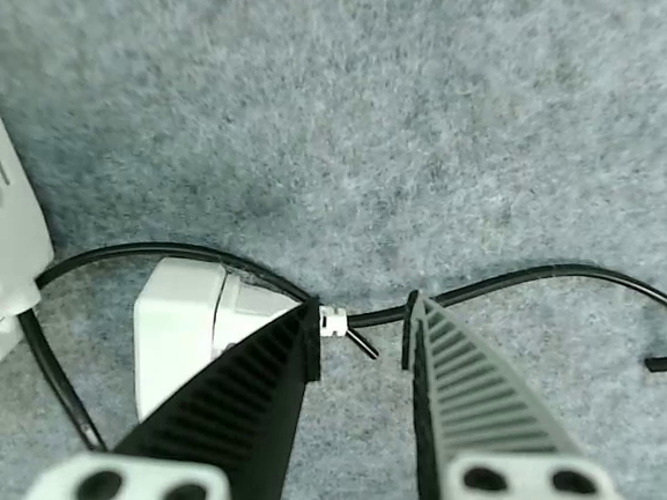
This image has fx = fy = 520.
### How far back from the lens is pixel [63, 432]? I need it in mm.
196 millimetres

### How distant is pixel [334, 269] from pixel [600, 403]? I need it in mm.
107 millimetres

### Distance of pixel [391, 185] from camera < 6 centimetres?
No

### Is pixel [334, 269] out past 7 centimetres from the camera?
Yes

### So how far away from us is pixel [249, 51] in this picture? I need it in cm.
13.4 centimetres

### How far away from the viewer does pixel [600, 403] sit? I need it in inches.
7.2 inches

